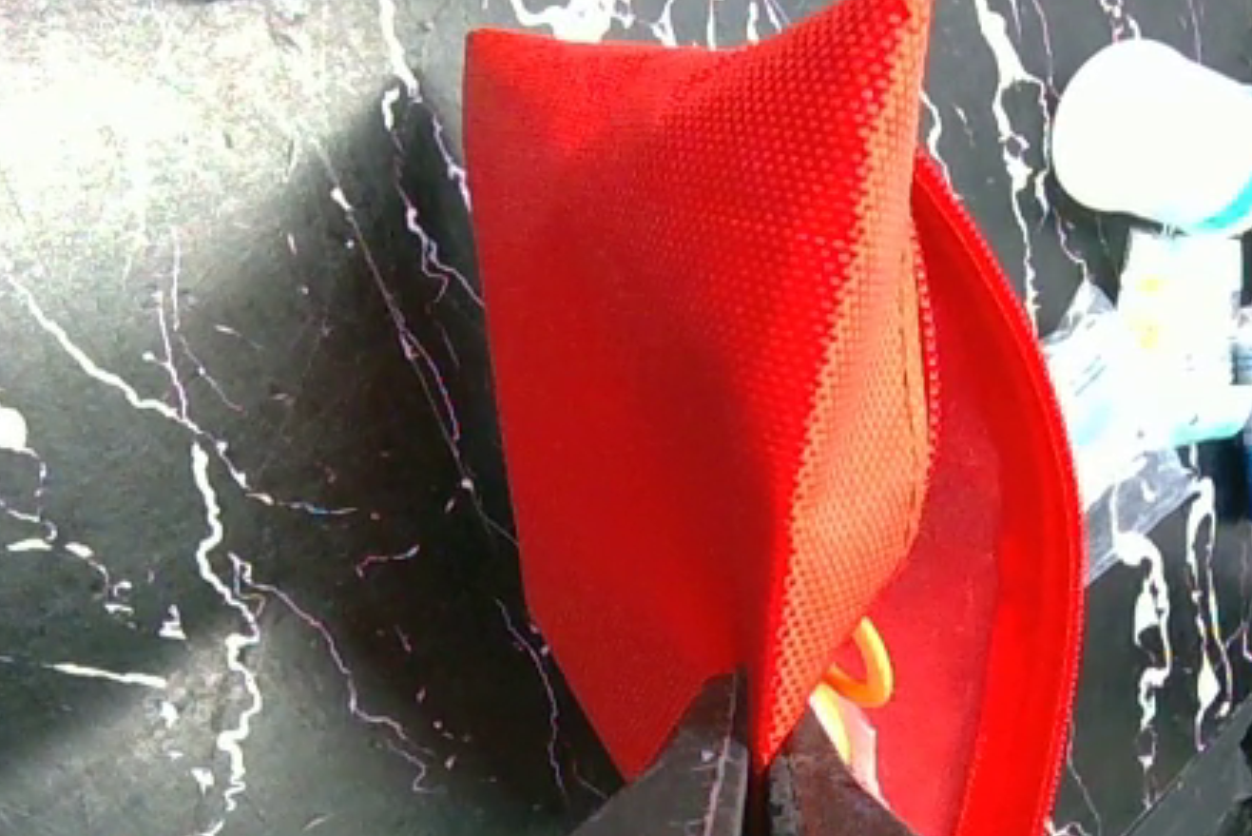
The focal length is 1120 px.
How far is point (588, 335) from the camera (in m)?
0.139
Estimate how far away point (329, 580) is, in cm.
21.5
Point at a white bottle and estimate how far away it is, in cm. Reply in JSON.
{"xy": [1170, 144], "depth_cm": 30.4}
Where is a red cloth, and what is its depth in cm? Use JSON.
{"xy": [782, 429], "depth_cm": 10.9}
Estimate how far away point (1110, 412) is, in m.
0.342
